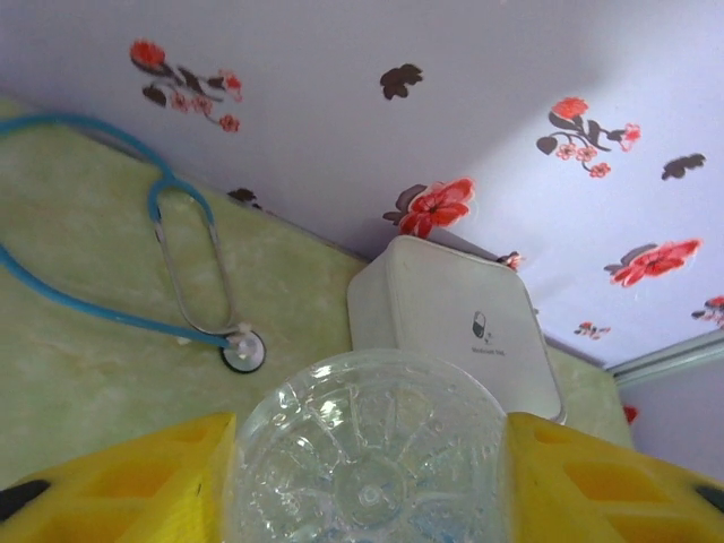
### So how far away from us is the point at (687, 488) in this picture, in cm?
Approximately 6 centimeters.

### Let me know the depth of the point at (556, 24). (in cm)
Approximately 38 centimeters.

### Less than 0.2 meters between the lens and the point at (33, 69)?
No.

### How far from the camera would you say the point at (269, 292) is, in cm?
Looks like 49 centimeters.

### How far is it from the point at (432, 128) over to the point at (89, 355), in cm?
Roughly 38 centimeters.

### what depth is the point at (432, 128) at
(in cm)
Maybe 46 centimeters.

